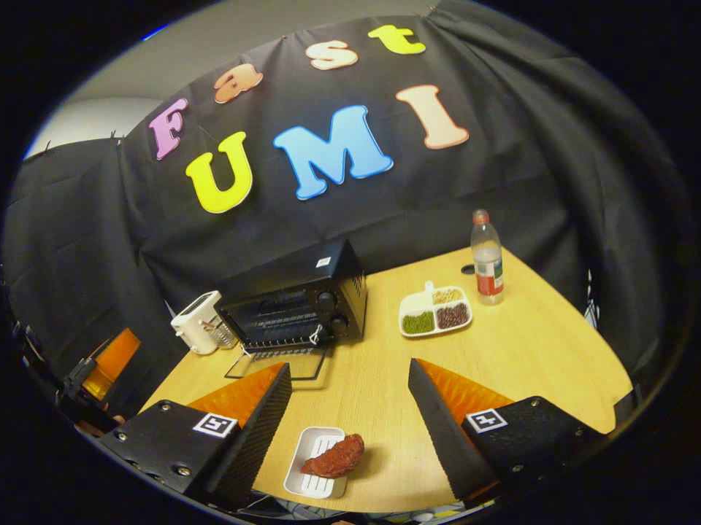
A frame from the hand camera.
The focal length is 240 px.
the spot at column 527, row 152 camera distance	54.3 cm
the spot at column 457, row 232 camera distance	70.8 cm
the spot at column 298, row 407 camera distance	33.2 cm
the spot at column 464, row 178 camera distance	63.9 cm
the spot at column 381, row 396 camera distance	31.4 cm
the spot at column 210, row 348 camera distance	60.5 cm
